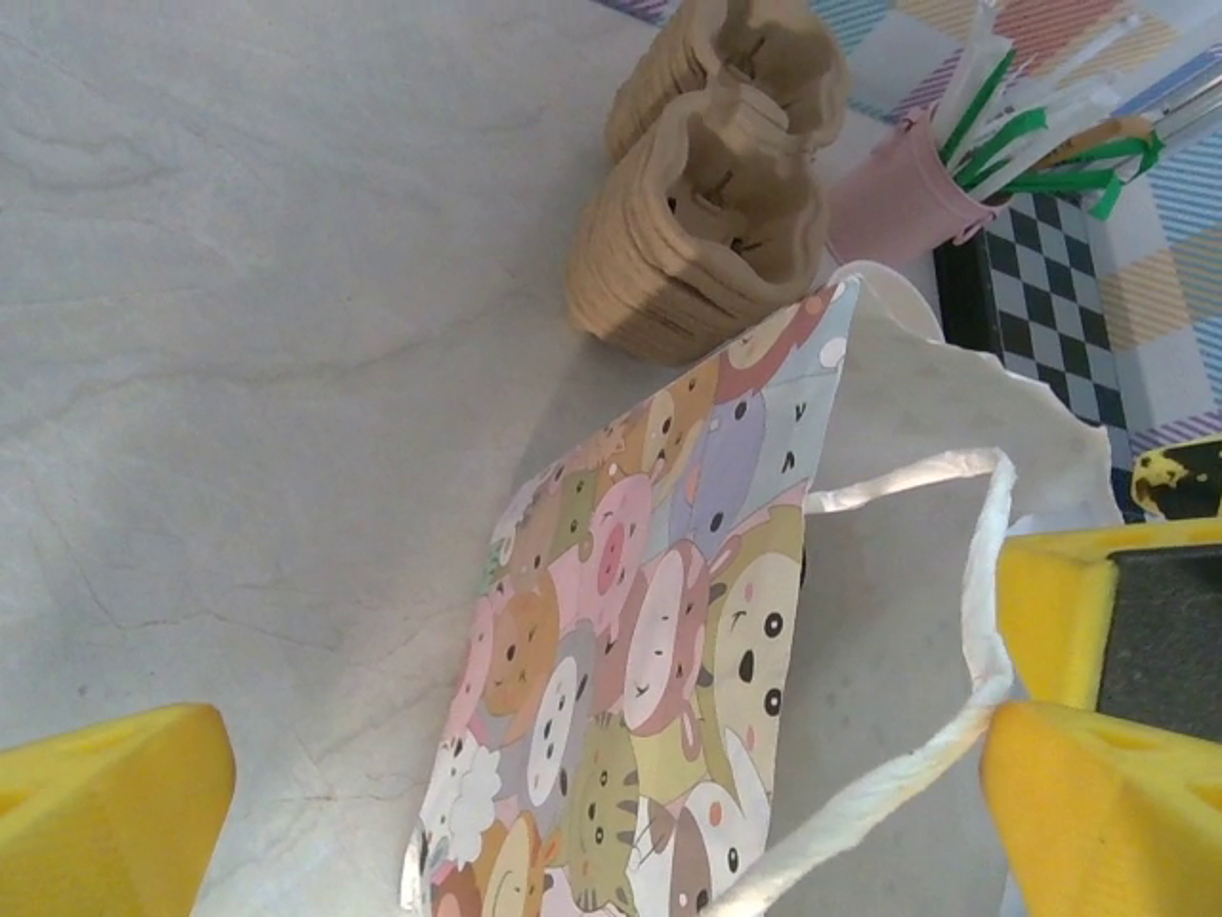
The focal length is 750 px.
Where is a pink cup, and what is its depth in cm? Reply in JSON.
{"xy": [898, 205], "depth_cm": 56.0}
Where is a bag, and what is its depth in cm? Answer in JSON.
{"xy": [600, 782], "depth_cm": 20.4}
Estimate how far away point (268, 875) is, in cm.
32.7
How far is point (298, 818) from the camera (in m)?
0.338
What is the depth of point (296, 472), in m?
0.380
